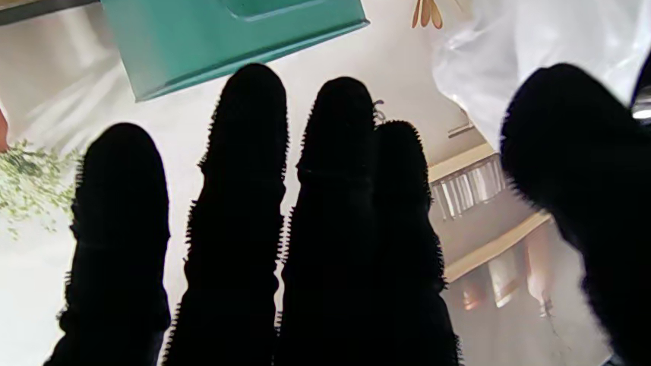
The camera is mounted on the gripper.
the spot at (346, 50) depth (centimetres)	71.3
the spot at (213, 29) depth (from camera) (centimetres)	24.3
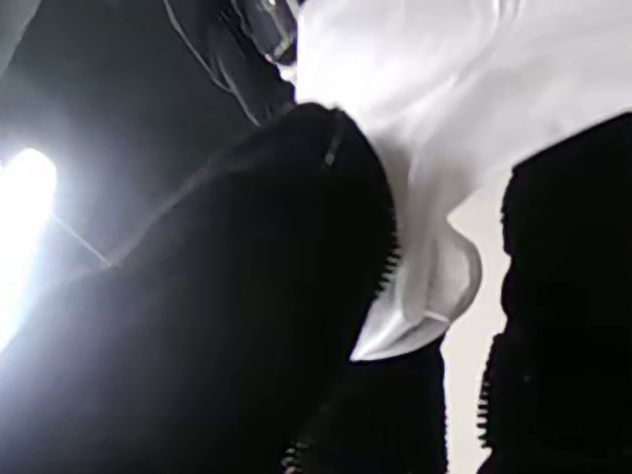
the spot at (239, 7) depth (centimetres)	18.8
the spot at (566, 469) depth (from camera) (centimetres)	10.1
